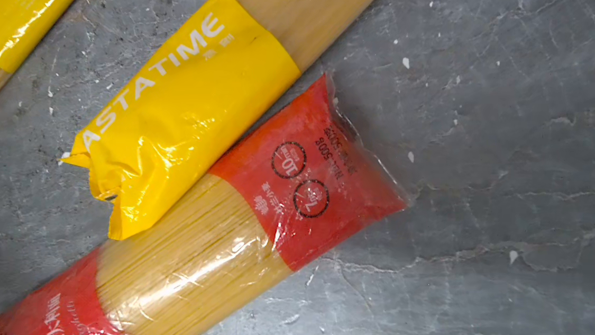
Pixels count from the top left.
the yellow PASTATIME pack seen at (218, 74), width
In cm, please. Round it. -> 7 cm
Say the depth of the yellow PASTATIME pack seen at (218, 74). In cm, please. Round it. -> 22 cm
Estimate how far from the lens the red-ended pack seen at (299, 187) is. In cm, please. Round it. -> 21 cm
